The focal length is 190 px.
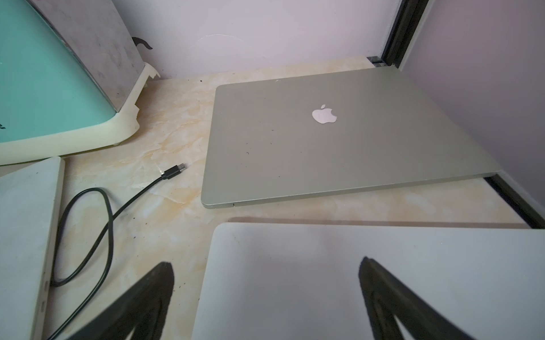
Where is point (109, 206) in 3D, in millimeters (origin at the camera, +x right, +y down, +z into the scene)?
(-174, 36, 199)

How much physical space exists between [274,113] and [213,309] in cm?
23.0

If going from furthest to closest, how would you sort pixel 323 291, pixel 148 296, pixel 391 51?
pixel 391 51
pixel 323 291
pixel 148 296

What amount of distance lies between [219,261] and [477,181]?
27.5cm

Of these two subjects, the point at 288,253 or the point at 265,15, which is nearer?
the point at 288,253

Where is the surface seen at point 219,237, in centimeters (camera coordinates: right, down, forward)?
(-4.8, 5.7, 17.5)

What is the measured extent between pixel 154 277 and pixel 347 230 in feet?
0.491

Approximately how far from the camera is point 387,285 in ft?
0.254

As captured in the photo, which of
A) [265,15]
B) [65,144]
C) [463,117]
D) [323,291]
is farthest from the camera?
[265,15]

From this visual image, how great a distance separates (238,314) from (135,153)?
23.2 cm

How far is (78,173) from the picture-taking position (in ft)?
0.780

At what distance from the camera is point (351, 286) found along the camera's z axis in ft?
0.493

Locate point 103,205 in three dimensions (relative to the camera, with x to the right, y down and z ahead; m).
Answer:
(-0.188, 0.037, 0.208)

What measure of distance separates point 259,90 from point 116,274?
0.951 feet

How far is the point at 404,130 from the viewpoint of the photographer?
25.3 cm

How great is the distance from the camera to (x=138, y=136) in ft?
0.902

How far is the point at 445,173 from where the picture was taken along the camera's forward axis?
211 mm

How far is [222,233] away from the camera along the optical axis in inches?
6.97

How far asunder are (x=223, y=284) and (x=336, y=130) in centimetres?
21.0

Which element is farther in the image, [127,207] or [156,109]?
[156,109]

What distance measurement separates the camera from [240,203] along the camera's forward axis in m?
0.199

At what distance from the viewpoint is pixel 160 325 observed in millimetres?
83
